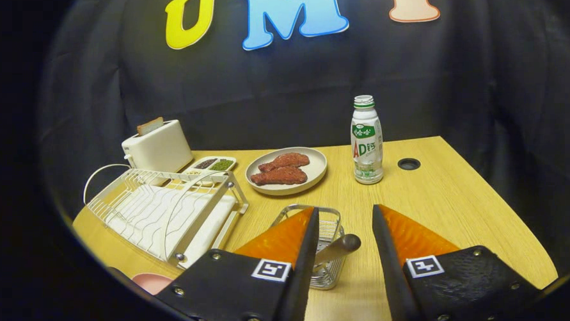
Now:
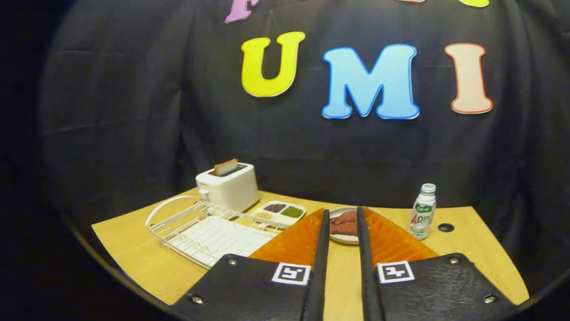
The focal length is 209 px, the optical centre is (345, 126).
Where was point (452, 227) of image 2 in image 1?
[418, 164]
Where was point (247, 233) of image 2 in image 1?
[177, 197]
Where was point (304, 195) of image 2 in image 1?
[238, 145]
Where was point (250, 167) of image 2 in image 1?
[174, 122]
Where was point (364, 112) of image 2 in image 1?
[286, 34]
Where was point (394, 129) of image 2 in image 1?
[323, 48]
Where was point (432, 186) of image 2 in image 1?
[367, 97]
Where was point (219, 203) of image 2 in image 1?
[144, 166]
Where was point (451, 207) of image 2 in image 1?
[413, 138]
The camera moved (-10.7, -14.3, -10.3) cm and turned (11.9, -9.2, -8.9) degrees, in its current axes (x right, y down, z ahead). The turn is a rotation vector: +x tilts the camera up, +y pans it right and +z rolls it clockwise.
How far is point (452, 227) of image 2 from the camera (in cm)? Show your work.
In image 1: (418, 164)
Lens distortion: too large to triangulate
Depth ~ 51.1 cm
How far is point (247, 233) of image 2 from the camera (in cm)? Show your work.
In image 1: (177, 197)
Lens distortion: too large to triangulate
Depth ~ 46.1 cm
